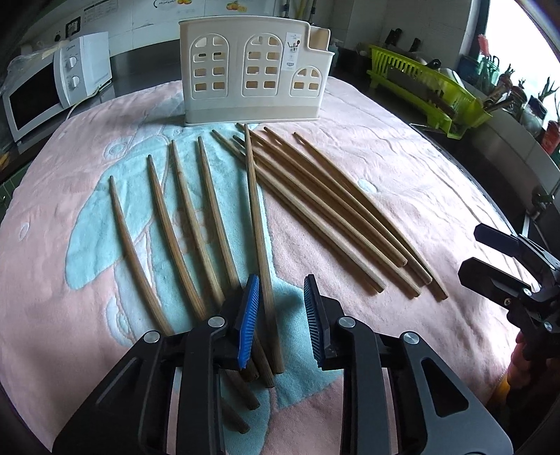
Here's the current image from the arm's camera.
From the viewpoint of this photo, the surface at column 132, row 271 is 12.0 cm away.
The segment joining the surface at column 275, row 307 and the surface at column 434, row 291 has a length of 13.1 cm.
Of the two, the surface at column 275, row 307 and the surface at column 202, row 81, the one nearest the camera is the surface at column 275, row 307.
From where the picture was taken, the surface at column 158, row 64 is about 63.4 cm away.
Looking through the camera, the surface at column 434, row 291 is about 14.1 cm away.
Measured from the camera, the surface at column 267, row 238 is 15.3 cm away.
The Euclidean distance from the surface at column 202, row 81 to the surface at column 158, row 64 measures 83.8 cm.
